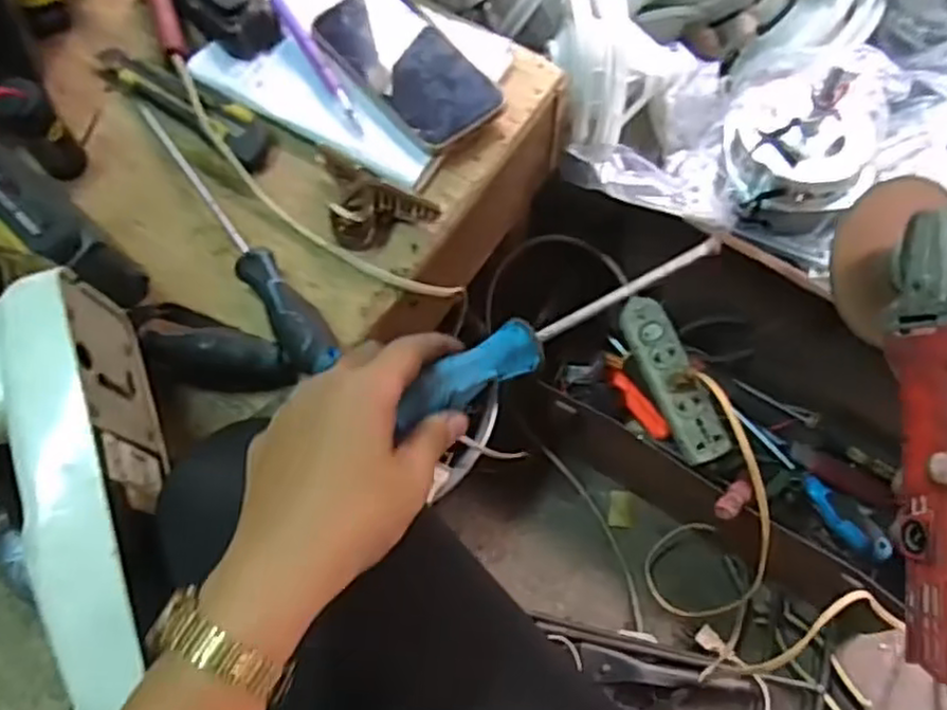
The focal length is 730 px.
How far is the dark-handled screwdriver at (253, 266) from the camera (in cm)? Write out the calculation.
Edge pixels: (143, 102), (324, 371)
Physical span across the line of sight ~ 23.1 cm
Span in the image = sqrt((324 - 143)**2 + (371 - 102)**2) = 324 px
Distance = focal length * physical span / span in the image = 730 * 23.1 / 324 = 52.0 cm
